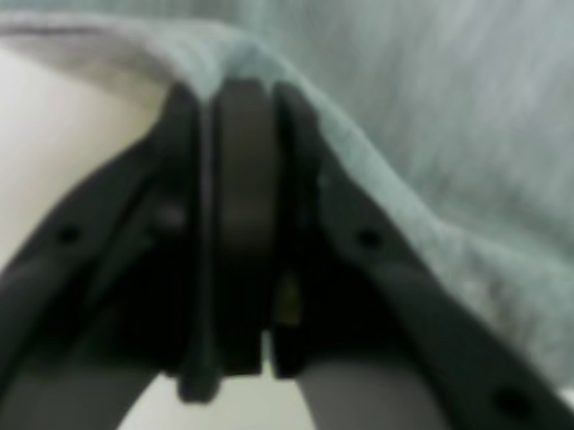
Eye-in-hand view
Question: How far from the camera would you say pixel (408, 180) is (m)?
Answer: The camera is 0.183 metres from pixel (408, 180).

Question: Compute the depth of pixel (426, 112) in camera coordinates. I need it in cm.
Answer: That's 18.4 centimetres.

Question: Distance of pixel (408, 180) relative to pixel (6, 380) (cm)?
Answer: They're about 13.5 centimetres apart.

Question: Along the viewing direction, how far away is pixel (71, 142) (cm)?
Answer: 17.9 centimetres.

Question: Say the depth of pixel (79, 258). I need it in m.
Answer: Its depth is about 0.082 metres.

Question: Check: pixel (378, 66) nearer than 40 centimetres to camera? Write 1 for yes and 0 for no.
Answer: 1

